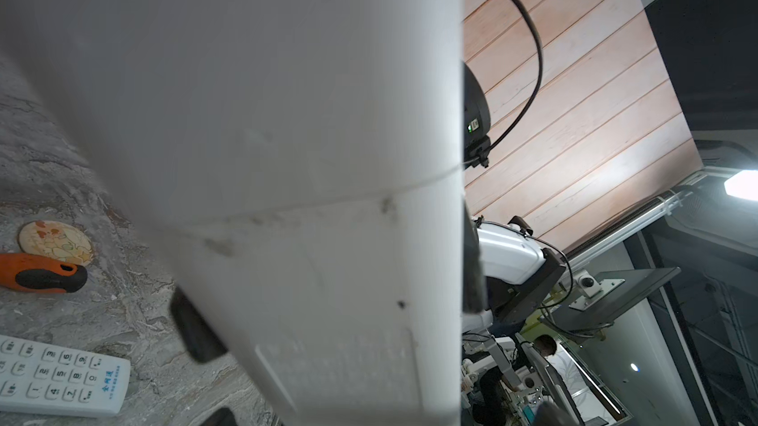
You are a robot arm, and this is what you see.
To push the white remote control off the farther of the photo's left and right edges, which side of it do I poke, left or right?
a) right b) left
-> b) left
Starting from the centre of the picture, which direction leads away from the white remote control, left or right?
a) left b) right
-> b) right
